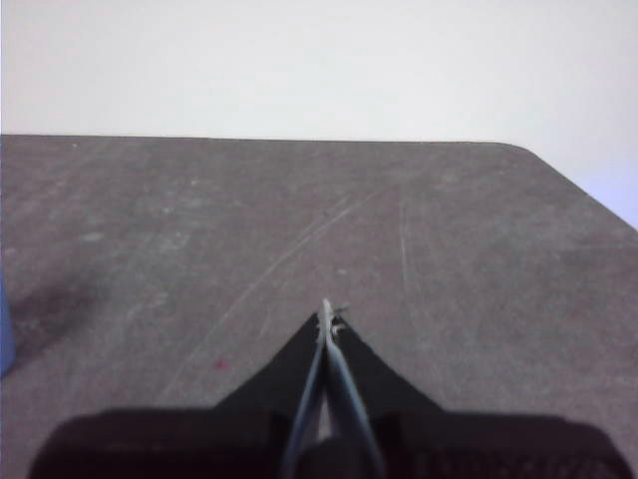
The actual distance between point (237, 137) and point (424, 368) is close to 21.2 inches.
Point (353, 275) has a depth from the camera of 17.0 inches.
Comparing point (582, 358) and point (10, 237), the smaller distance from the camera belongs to point (582, 358).
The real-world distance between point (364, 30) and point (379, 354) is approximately 20.8 inches.
